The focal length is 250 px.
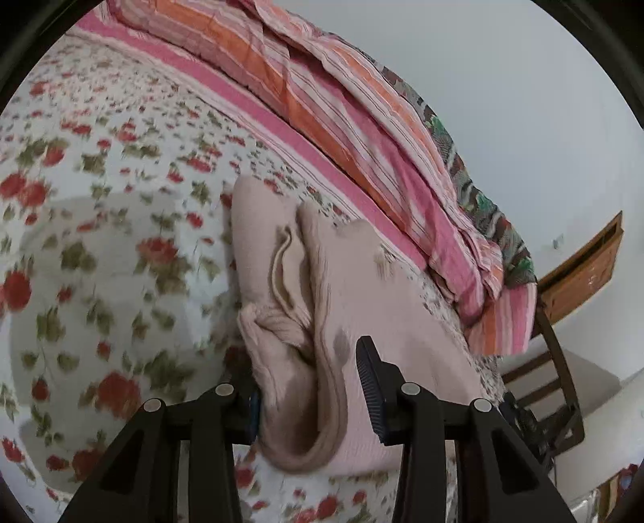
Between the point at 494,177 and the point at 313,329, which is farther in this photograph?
the point at 494,177

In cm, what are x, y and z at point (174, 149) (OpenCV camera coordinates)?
(-12.0, -10.9, 16.1)

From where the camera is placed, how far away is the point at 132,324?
0.278ft

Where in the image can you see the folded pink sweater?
[403, 314]

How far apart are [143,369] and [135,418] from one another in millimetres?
32

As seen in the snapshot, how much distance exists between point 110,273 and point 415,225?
512 millimetres

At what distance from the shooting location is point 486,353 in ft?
1.876

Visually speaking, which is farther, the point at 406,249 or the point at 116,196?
the point at 406,249

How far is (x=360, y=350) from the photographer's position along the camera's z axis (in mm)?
112

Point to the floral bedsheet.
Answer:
[101,281]

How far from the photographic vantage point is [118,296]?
0.084 m

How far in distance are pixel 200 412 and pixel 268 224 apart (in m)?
0.118

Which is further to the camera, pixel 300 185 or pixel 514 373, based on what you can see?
pixel 514 373

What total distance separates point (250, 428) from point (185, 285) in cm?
8.2

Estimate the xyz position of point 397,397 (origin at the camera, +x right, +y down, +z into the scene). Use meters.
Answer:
(0.027, 0.040, 0.075)

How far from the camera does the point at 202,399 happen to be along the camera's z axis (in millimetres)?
70

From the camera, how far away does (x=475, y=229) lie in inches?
24.46

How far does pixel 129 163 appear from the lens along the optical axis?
11.9cm

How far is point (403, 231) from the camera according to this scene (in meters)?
0.510
